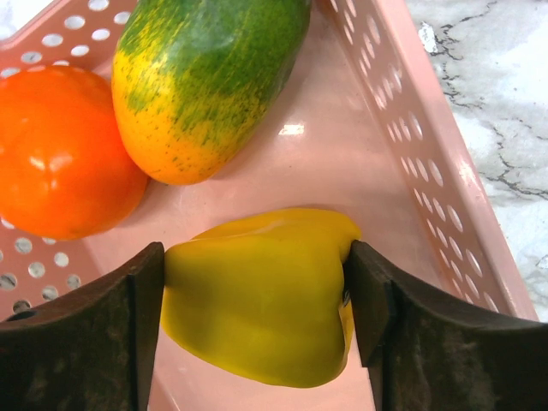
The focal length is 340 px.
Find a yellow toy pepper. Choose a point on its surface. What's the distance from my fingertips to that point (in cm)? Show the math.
Where the fingertips would meet: pixel (260, 248), depth ≈ 14.9 cm
Yellow toy pepper: pixel (257, 300), depth ≈ 11.2 cm
Ahead = object depth - fingertip depth = 11.2 - 14.9 = -3.7 cm
Right of the fingertips ≈ 0.1 cm
Down from the fingertips ≈ 1.3 cm
Distance = √(ahead² + right² + down²) = √((-3.7)² + 0.1² + 1.3²) = 3.9 cm
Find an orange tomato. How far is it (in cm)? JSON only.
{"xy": [60, 163], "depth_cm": 14.9}
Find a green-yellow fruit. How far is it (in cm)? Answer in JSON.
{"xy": [201, 81], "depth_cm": 12.0}
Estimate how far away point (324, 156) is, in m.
0.17
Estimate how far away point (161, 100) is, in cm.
12.1
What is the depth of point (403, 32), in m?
0.09
